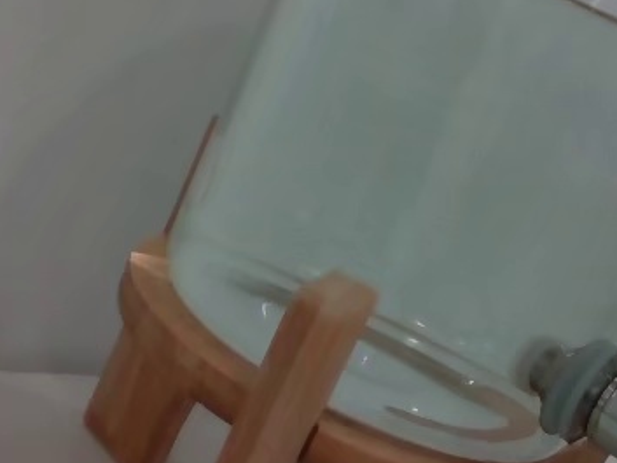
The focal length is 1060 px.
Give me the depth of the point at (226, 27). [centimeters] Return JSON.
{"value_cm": 44.3}
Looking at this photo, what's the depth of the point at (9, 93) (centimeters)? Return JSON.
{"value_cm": 41.4}
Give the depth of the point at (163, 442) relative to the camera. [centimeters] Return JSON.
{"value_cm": 41.3}
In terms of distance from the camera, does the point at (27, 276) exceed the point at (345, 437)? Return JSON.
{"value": true}
